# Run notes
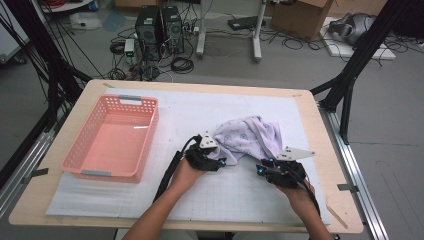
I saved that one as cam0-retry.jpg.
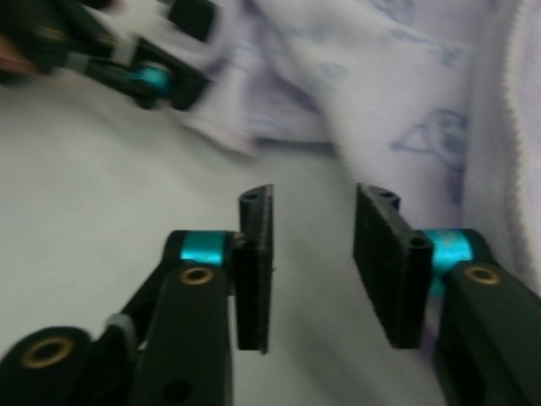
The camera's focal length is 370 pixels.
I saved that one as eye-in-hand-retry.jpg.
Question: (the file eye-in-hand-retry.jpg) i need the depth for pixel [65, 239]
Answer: About 0.168 meters

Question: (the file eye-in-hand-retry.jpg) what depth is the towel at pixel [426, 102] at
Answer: About 0.129 meters

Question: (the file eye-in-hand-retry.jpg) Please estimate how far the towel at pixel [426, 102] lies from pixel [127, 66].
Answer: About 0.135 meters

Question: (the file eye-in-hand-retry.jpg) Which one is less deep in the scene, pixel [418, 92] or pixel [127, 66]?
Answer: Pixel [418, 92]

